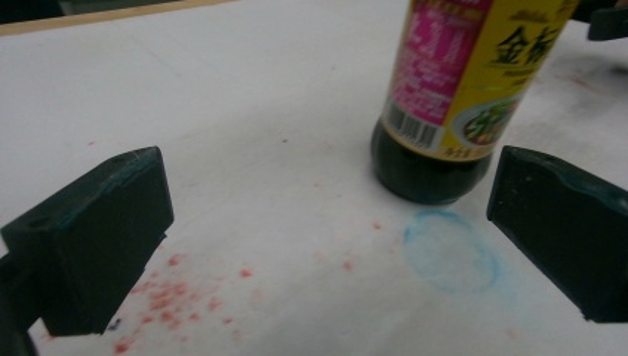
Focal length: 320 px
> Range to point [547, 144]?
Roughly 23.2 centimetres
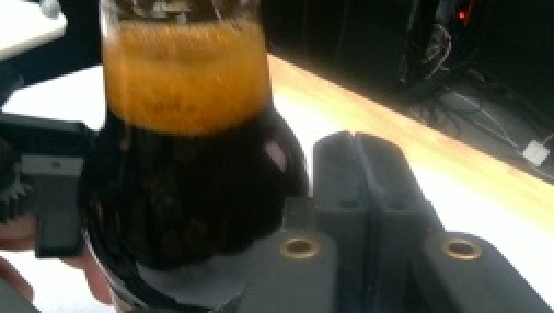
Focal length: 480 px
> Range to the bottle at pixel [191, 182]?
Roughly 10.9 centimetres
